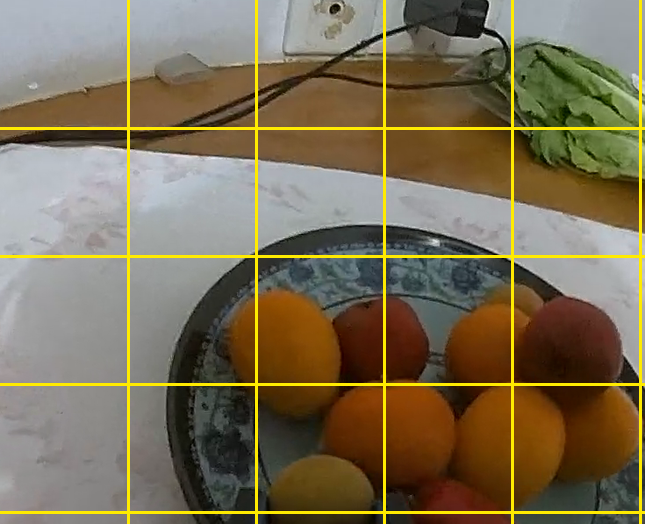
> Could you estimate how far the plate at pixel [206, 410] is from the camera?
5.8 inches
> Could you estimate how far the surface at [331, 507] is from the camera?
4.2 inches
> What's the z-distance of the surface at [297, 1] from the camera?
16.1 inches
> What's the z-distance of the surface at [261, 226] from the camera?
9.8 inches
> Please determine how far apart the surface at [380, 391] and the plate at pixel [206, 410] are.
2.0 inches
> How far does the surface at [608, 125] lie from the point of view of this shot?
15.4 inches
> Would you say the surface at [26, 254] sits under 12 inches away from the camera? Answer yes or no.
Yes
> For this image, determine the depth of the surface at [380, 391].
5.5 inches
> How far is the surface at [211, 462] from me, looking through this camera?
5.3 inches
